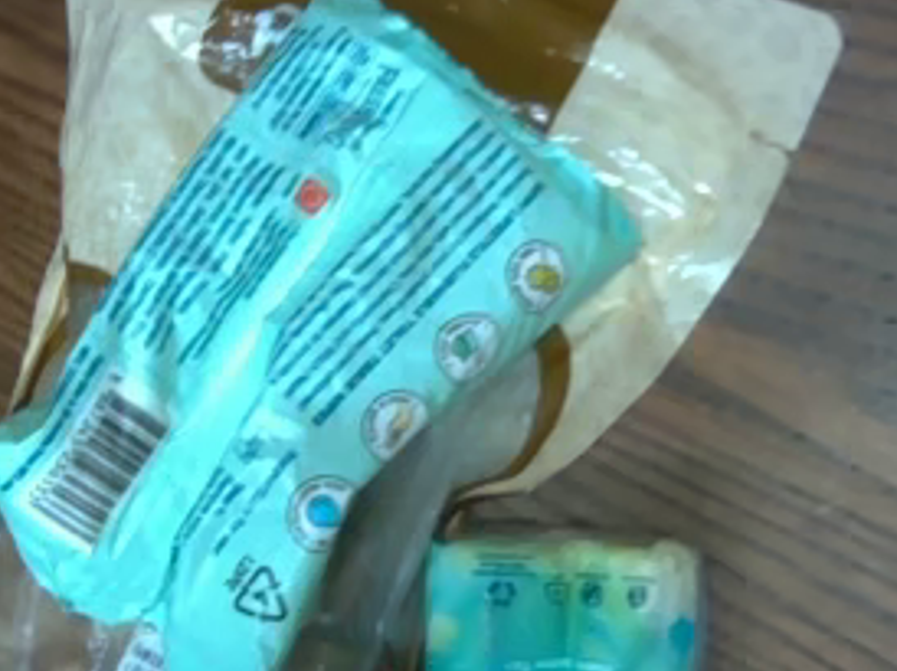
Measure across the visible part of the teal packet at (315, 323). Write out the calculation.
Physical size: about 11.8 cm
Opposite edges: (83, 614), (494, 100)
Size in pixels = sqrt((494 - 83)^2 + (614 - 100)^2) = 658 px
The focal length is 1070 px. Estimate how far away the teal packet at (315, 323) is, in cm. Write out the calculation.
Depth = focal length * physical size / size in pixels = 1070 * 11.8 / 658 = 19.2 cm
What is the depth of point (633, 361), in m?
0.21
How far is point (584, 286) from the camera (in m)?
0.20
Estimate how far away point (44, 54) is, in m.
0.25
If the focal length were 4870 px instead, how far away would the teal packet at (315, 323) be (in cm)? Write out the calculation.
Depth = focal length * physical size / size in pixels = 4870 * 11.8 / 658 = 87.3 cm
